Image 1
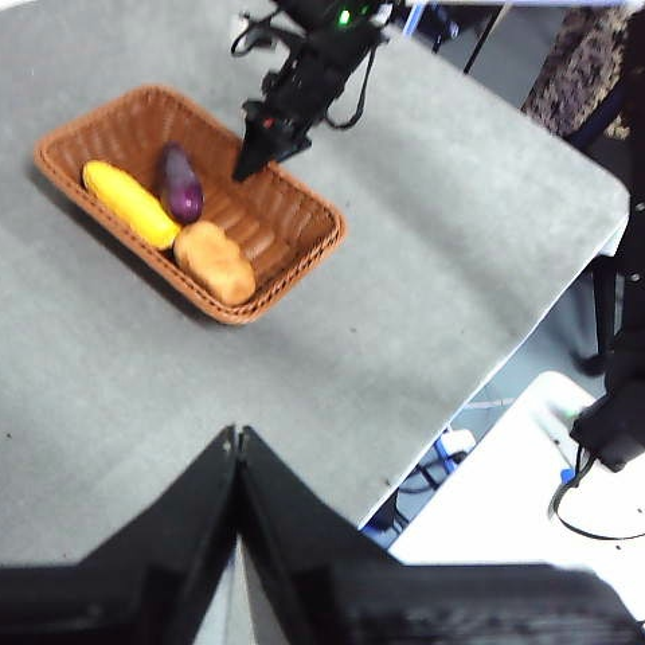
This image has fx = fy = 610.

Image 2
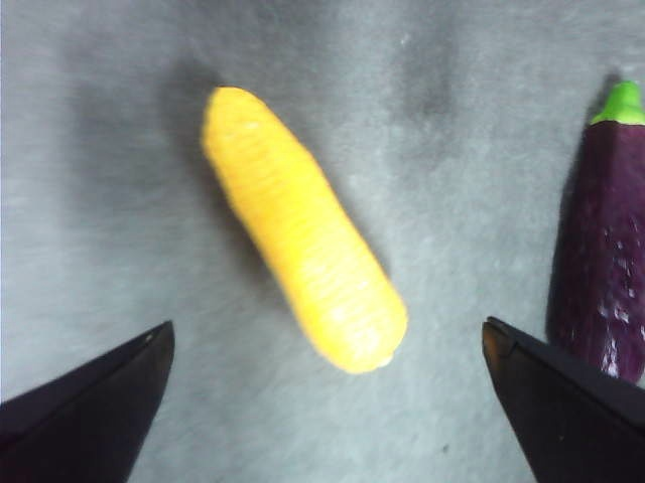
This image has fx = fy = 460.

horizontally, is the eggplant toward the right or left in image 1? left
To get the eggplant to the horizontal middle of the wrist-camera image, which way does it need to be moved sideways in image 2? left
